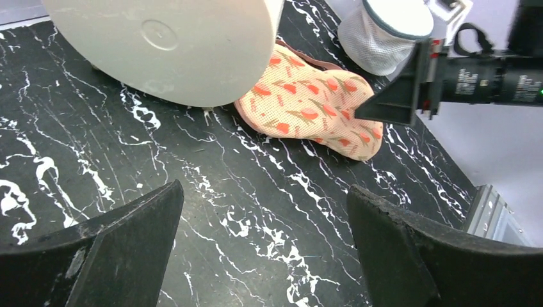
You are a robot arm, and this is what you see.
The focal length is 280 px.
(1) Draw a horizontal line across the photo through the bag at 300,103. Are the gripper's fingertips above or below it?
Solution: Below.
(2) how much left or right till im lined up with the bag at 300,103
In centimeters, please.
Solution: 5.4 centimeters right.
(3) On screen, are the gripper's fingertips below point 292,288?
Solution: No.
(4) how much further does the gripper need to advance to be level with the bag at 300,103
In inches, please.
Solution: 10.4 inches.
